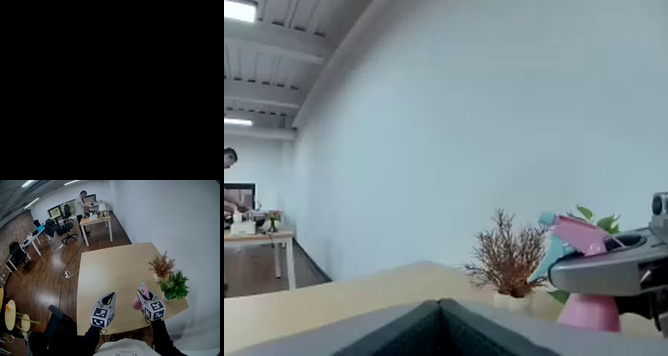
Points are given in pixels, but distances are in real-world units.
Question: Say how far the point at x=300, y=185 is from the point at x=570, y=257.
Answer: Around 4.47 m.

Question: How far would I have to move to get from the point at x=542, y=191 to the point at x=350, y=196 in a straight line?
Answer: About 1.72 m apart.

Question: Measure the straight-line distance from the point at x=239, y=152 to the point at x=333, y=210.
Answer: Approximately 4.05 m.

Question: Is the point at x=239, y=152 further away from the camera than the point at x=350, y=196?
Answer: Yes

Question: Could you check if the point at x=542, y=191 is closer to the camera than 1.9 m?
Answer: Yes

